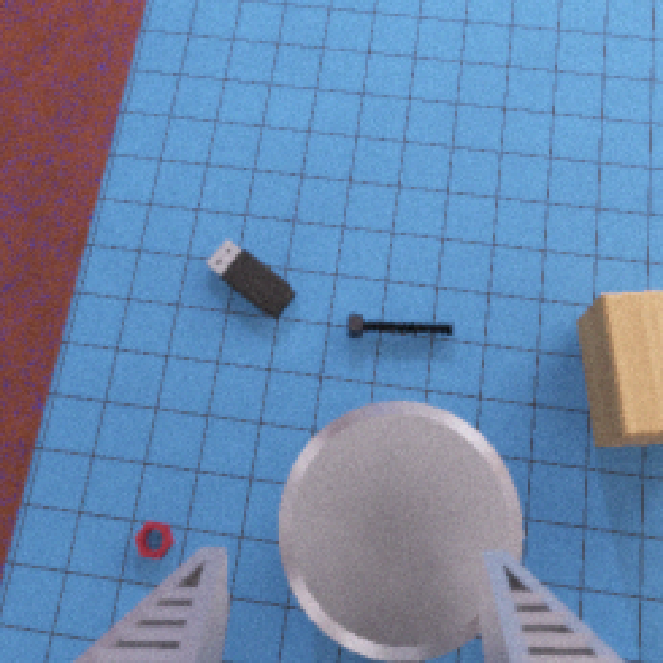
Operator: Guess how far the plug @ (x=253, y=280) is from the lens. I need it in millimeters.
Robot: 380 millimeters
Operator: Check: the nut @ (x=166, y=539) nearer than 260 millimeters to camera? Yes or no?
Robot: no
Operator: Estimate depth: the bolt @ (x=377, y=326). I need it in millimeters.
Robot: 374 millimeters
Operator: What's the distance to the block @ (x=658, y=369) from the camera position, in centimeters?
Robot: 32.1 centimeters
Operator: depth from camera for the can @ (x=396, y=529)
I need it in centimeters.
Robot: 24.5 centimeters
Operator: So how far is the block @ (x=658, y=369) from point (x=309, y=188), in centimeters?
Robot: 16.7 centimeters
